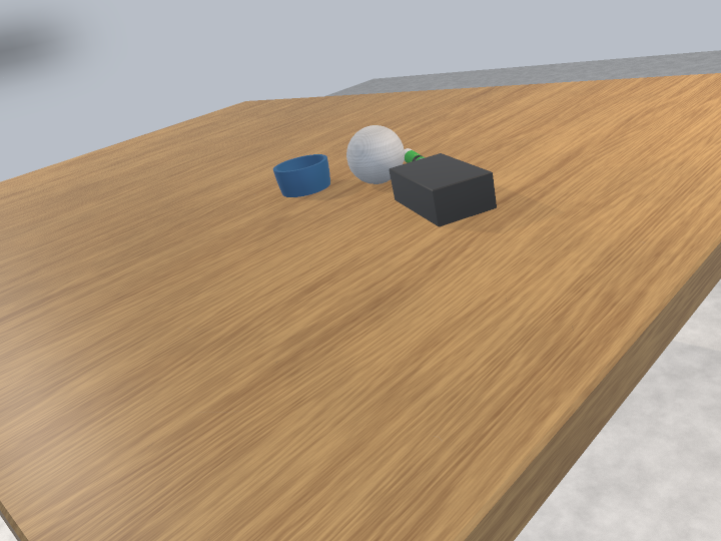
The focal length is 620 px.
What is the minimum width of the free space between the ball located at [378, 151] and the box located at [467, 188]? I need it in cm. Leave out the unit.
4
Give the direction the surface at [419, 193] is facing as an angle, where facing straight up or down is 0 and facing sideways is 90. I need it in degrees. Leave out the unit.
90
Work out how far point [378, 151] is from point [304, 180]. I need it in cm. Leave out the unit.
9
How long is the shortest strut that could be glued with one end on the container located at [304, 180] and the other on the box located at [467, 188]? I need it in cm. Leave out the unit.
10
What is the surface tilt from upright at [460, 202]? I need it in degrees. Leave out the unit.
0
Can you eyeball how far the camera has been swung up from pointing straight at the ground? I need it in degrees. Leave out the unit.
66
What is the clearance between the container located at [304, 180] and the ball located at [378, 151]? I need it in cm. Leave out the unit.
3
